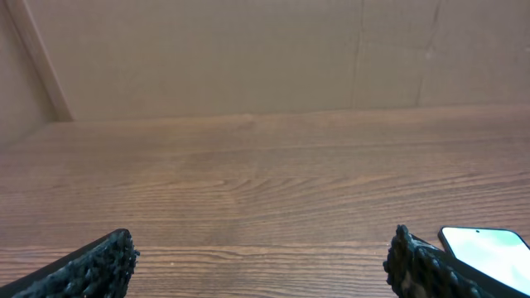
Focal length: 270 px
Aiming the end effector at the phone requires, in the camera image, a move down.
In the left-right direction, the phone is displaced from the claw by 22.7 centimeters to the right.
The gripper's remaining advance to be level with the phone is 12.5 centimeters.
